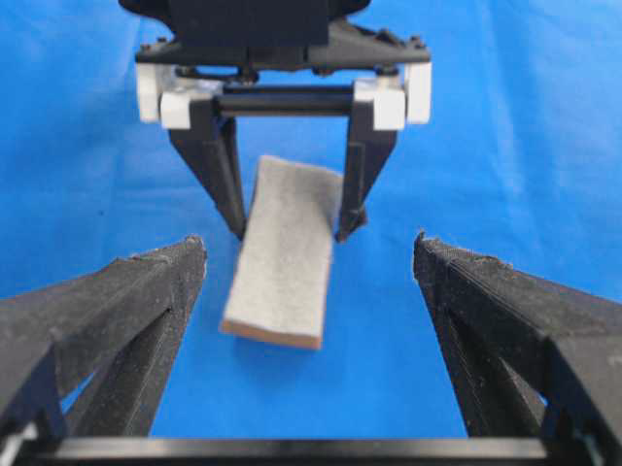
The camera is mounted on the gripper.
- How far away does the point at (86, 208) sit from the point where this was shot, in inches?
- About 16.3 in
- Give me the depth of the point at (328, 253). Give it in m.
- About 0.344 m
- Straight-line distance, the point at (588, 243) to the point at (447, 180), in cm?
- About 9.0 cm
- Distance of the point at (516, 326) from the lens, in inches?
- About 3.9 in
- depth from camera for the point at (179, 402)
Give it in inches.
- About 13.8 in
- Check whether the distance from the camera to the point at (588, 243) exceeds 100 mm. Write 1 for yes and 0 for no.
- 1
